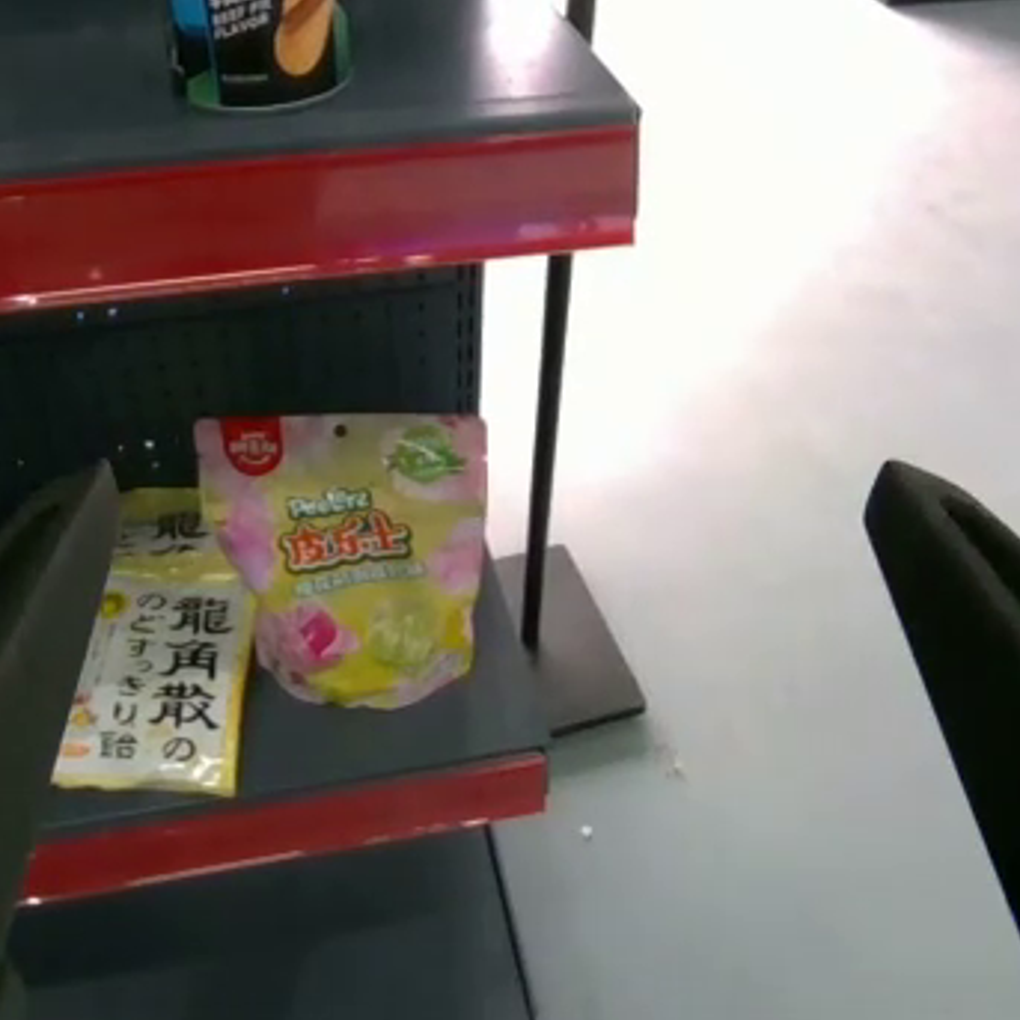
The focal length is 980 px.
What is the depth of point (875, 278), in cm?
199.6
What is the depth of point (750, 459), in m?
1.634
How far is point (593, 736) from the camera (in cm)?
125.5
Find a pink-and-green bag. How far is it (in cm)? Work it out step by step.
Position in the image: (352, 560)
Endpoints: (230, 560), (486, 560)
Apparent size = 486 - 230 = 256 px
Real size ≈ 15.8 cm
Distance from the camera = focal length * real size / apparent size = 980 * 15.8 / 256 = 60.5 cm
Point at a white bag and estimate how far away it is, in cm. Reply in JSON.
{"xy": [170, 679], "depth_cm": 65.5}
